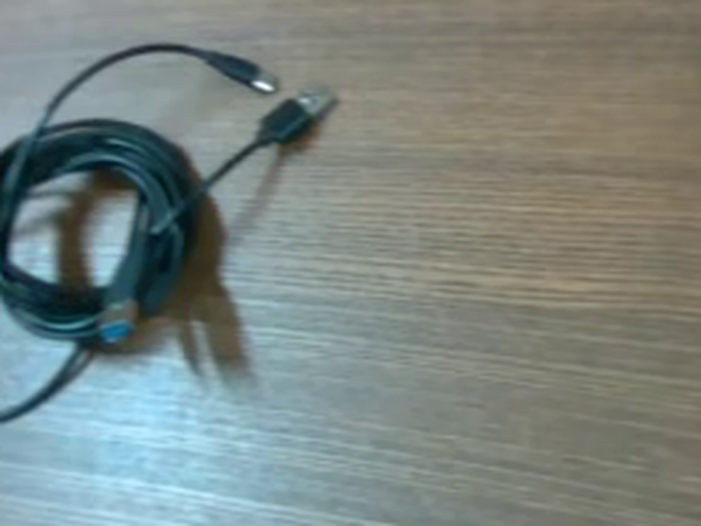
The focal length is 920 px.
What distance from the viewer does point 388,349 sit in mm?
334

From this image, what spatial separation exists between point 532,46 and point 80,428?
0.23 meters

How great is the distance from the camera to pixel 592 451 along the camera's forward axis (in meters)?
0.30

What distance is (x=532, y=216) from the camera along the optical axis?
0.33 m

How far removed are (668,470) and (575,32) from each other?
172mm

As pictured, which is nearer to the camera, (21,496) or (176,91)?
(21,496)

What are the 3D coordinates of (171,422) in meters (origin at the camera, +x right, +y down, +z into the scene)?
(-0.067, 0.061, 0.355)

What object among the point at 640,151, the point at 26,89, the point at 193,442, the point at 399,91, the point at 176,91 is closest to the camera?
the point at 640,151

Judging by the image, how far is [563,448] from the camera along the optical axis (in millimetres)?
300

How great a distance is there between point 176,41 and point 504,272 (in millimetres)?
191

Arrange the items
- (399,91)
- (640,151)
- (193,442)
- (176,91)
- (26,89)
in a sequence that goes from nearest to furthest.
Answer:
(640,151) < (193,442) < (399,91) < (176,91) < (26,89)

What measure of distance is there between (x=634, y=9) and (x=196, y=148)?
18.7cm

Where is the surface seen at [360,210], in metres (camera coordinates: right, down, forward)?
(0.005, -0.020, 0.359)

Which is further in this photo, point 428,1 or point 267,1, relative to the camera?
point 267,1

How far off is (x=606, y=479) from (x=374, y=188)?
0.14 meters

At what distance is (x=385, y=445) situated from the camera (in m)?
0.32

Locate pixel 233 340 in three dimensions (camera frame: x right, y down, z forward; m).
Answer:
(-0.044, 0.030, 0.358)

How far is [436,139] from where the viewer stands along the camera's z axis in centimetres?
35.8

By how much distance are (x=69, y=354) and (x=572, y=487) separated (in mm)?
209

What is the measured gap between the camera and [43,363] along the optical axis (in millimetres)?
385

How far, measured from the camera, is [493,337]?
322 millimetres

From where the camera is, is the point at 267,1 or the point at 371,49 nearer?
the point at 371,49

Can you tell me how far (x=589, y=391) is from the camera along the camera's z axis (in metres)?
0.30
